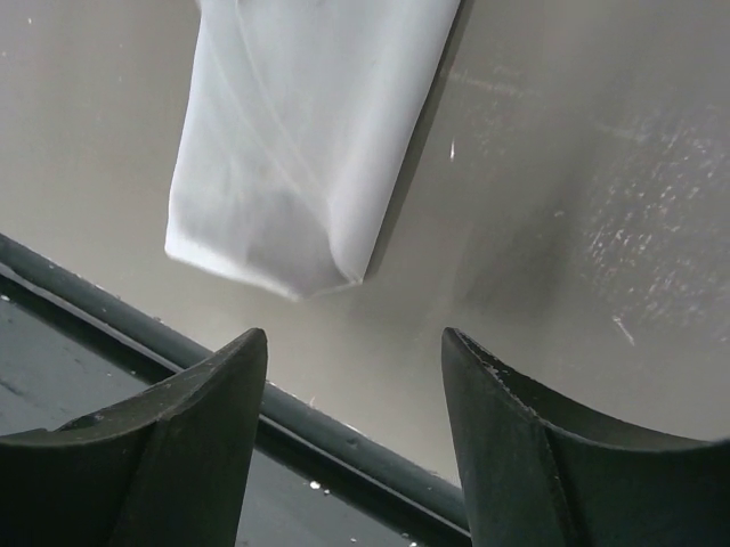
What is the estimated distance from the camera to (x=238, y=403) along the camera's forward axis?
11.3 centimetres

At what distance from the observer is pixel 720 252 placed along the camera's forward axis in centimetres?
12.4

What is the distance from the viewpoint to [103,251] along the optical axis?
0.21 m

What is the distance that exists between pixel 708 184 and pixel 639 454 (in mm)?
108

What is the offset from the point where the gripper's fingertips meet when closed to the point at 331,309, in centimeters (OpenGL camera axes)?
(-0.9, 0.8, -2.7)

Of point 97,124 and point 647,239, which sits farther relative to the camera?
point 97,124

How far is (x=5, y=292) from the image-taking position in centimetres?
25.1

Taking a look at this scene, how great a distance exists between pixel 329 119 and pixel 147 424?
0.11m

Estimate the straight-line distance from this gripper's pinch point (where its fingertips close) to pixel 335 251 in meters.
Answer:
0.04

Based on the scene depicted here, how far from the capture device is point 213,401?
93 millimetres

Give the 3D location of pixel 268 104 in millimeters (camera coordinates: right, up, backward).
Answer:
(-33, 60, -155)

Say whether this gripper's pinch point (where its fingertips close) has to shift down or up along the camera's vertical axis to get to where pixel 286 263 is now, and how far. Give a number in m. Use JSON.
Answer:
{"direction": "up", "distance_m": 0.025}

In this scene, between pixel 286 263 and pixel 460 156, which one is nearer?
pixel 460 156

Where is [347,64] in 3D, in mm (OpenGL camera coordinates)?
(-6, 68, -142)

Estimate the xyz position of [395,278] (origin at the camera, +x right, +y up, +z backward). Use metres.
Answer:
(0.011, 0.000, -0.162)

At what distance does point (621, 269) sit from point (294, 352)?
126mm

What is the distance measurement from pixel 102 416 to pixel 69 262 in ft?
0.58

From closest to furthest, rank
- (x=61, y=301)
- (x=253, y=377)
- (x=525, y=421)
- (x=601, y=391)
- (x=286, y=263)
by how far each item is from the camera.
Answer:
(x=525, y=421), (x=253, y=377), (x=601, y=391), (x=286, y=263), (x=61, y=301)

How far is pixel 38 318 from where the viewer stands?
246mm

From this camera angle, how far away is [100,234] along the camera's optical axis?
0.680ft

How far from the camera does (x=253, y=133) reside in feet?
0.52

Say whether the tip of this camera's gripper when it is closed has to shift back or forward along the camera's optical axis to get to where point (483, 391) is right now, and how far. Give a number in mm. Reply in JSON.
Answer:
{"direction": "back", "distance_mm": 49}

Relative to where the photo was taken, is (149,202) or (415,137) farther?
(149,202)

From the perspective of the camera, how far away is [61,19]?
175 mm

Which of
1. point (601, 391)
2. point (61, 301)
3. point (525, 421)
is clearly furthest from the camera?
point (61, 301)

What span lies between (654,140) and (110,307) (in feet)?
0.82

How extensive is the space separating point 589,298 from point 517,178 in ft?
0.15
